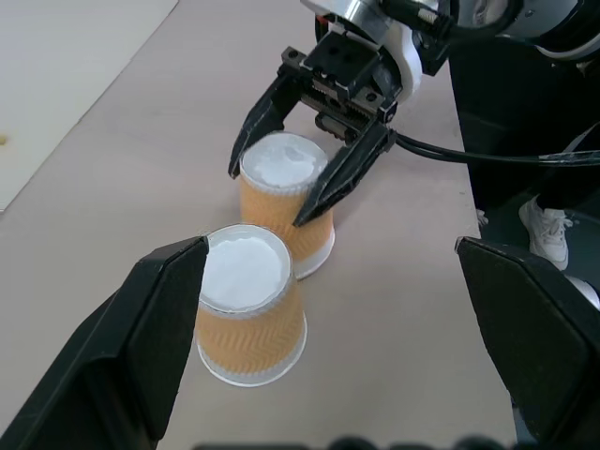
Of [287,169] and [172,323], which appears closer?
[172,323]

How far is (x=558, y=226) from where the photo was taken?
1079 mm

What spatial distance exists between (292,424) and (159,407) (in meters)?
0.164

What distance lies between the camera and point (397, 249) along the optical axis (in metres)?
0.288

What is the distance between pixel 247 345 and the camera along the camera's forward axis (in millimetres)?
190

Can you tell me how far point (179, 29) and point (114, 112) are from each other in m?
0.200

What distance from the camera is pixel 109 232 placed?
29.5cm

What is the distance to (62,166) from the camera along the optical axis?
1.121 ft

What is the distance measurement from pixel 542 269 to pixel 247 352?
156 mm

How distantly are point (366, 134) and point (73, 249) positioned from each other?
0.236 m

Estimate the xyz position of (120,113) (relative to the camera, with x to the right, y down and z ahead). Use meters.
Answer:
(-0.194, -0.122, 0.394)

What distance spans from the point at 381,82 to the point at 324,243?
0.109 metres

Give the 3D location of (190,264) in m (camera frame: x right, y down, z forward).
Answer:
(-0.026, 0.009, 0.088)

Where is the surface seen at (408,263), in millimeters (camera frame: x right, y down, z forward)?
(81, 28, 280)

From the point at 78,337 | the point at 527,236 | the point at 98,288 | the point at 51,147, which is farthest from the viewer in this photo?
the point at 527,236

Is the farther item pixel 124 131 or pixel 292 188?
pixel 124 131

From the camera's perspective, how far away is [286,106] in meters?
0.253

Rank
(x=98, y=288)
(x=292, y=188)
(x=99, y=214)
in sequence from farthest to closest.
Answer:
(x=99, y=214), (x=98, y=288), (x=292, y=188)

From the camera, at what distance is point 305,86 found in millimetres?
244

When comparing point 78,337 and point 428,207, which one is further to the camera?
point 428,207

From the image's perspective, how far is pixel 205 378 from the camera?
0.743 feet

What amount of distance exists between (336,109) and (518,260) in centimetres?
18.4

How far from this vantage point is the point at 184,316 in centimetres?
8.3
